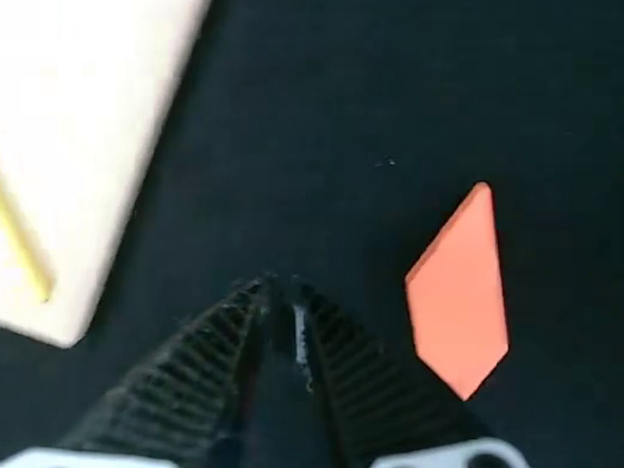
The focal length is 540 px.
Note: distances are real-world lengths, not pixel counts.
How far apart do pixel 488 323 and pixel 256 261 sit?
0.231 ft

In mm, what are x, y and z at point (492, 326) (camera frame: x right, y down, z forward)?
(53, 27, 159)

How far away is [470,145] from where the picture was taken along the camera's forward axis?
0.488 feet

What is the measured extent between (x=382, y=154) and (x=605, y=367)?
0.095 m

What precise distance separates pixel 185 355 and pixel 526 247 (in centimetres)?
10.3

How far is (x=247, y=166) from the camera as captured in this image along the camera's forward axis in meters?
0.149

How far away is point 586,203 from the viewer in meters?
0.153

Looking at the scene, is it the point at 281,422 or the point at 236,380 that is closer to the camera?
the point at 236,380

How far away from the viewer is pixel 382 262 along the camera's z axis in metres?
0.156

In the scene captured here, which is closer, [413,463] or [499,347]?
[413,463]

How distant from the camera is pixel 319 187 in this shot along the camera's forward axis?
0.151 metres

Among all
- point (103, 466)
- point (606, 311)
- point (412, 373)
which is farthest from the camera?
point (606, 311)

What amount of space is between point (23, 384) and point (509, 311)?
0.477ft

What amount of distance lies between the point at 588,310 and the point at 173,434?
129mm

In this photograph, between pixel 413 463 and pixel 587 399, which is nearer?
pixel 413 463

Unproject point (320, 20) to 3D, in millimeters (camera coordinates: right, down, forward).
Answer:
(2, -56, 140)

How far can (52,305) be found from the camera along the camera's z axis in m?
0.153

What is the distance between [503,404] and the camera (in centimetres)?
16.8

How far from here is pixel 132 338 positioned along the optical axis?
0.160 meters

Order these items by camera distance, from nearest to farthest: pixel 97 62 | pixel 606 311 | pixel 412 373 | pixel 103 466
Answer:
1. pixel 103 466
2. pixel 412 373
3. pixel 97 62
4. pixel 606 311

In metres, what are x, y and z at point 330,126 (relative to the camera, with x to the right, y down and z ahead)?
(0.005, -0.029, 0.147)

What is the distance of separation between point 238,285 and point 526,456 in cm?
10.6

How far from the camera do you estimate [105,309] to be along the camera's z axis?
6.20 inches
